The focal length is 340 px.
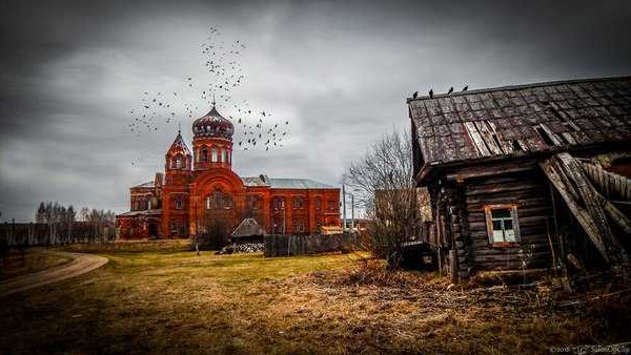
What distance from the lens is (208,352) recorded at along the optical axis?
534 cm

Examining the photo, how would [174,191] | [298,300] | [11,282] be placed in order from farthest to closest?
[174,191]
[11,282]
[298,300]

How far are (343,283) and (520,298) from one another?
549 cm

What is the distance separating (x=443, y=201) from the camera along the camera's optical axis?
38.4ft

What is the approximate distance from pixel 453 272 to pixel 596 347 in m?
5.61

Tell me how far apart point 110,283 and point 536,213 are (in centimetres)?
1604

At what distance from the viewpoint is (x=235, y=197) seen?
47.9 m

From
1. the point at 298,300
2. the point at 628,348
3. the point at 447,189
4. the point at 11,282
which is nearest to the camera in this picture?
the point at 628,348

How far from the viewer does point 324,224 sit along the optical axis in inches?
2223

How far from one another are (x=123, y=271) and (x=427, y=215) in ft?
55.7

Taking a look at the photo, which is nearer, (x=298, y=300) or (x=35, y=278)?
(x=298, y=300)

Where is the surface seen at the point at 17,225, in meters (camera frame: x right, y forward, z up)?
(-66.91, 75.14, -10.75)

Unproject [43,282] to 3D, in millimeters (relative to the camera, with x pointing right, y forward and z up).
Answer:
(-12185, 15012, -4692)

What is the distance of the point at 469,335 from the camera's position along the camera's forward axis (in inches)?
218

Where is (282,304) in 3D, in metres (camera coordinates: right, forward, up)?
(-0.87, 8.83, -3.33)

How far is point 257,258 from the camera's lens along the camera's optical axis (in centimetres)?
2611

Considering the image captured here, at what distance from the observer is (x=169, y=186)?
47.8 m

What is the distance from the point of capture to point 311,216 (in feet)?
184

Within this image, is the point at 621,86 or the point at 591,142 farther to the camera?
the point at 621,86

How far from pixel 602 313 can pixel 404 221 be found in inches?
302

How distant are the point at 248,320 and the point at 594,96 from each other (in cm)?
1392

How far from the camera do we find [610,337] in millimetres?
4842

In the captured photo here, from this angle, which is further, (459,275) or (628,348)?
(459,275)
